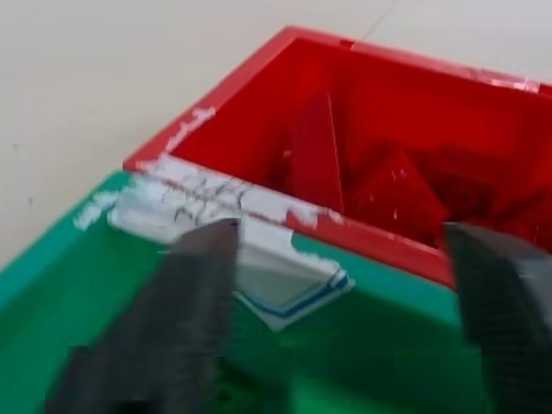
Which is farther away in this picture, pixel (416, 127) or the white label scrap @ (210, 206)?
pixel (416, 127)

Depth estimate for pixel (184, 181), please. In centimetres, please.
18.0

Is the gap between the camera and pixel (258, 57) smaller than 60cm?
yes

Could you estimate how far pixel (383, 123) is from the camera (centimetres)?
24.6

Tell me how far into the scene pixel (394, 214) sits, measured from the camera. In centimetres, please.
22.1

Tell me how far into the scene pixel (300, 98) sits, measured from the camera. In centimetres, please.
26.2

